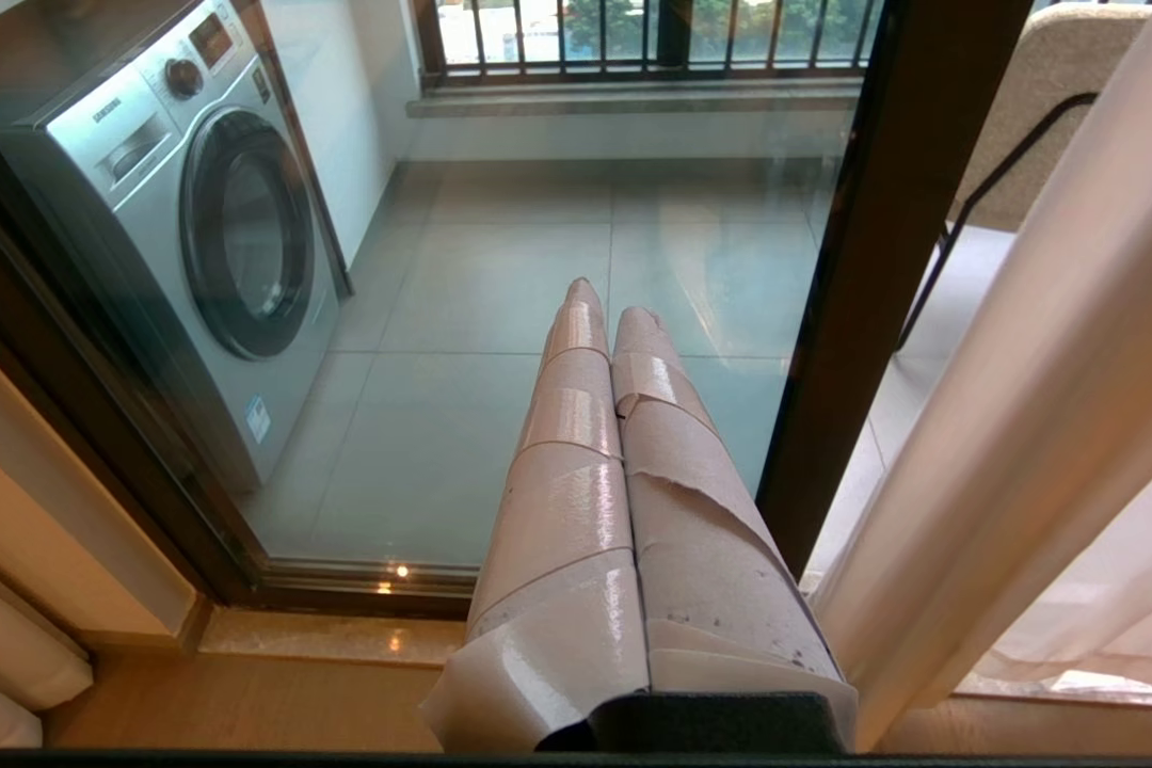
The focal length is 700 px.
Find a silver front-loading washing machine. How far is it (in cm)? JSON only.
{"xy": [152, 156], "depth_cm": 66.8}
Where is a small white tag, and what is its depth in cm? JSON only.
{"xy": [256, 414], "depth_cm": 94.5}
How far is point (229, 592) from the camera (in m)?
1.253
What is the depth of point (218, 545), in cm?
113.6
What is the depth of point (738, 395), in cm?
77.7
